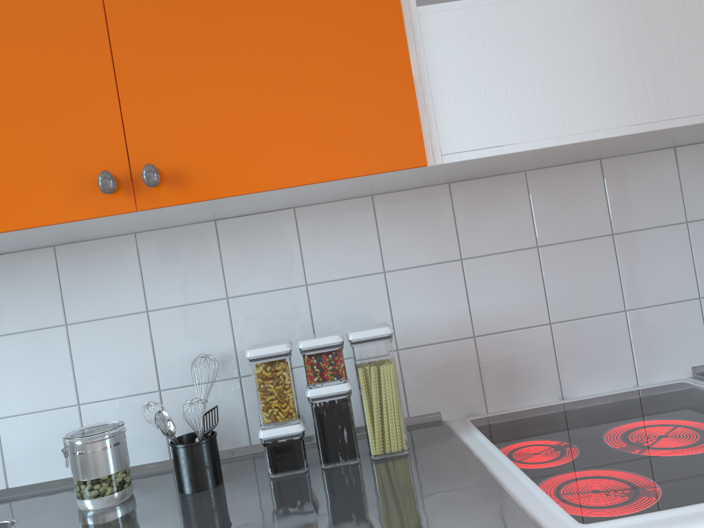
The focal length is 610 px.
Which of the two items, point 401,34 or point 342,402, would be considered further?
point 342,402

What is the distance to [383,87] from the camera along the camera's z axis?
42.7 inches

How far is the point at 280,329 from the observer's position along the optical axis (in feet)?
4.68

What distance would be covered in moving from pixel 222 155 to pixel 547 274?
2.75 feet

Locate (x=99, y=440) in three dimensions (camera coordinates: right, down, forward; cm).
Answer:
(-46, 36, 120)

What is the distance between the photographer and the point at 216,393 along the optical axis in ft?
4.65

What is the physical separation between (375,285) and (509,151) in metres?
0.48

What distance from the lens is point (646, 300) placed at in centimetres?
147

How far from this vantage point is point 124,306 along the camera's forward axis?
1.41m

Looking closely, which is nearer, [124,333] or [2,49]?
[2,49]

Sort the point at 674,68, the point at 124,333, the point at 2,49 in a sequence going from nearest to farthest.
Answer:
the point at 2,49
the point at 674,68
the point at 124,333

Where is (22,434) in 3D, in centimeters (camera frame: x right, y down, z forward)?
(-71, 41, 140)

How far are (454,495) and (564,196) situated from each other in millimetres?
796

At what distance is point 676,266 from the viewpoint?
1473mm

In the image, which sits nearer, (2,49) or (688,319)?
(2,49)

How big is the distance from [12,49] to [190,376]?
76 centimetres

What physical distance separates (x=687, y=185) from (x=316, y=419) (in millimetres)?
1053

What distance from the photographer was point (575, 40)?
43.9 inches

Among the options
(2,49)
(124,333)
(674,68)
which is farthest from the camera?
(124,333)

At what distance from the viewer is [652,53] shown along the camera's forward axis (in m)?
1.12

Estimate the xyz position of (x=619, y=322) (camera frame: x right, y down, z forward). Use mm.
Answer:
(686, 158, 1465)

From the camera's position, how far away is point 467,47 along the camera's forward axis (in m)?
1.11

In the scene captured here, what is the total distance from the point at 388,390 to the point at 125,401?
2.04ft
